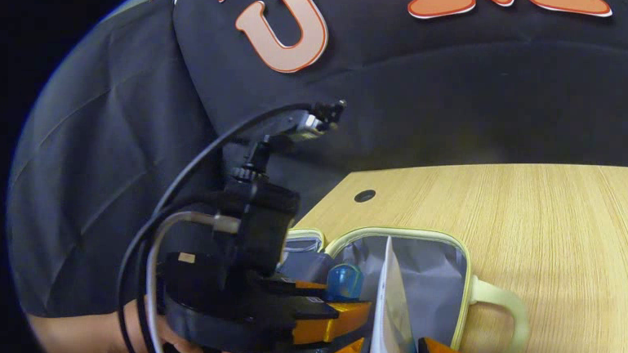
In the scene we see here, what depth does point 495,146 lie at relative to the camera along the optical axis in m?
0.454

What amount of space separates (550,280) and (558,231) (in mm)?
108

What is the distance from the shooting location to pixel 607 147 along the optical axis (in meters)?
0.263

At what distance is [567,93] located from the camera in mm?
281

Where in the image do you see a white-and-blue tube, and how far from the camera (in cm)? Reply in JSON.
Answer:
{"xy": [392, 325], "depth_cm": 10.2}

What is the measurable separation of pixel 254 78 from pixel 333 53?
0.282 meters

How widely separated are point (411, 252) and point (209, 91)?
0.905m

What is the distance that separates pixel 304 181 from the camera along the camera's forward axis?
87.4cm

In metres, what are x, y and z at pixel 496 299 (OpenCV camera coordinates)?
(0.182, 0.139, 0.193)

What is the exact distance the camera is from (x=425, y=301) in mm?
273

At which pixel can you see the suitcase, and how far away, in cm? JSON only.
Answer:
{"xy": [437, 270], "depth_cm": 29.6}

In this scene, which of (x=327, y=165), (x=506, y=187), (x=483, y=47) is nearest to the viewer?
(x=483, y=47)

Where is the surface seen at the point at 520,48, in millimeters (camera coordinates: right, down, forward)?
(308, -277, 295)

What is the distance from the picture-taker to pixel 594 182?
0.288 m

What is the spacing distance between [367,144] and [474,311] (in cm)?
51.4

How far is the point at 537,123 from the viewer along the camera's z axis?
0.359 meters

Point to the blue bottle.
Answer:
[345, 280]

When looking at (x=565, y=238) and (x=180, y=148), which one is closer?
(x=565, y=238)

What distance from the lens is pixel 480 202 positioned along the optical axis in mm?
410

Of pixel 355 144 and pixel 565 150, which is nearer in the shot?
pixel 565 150
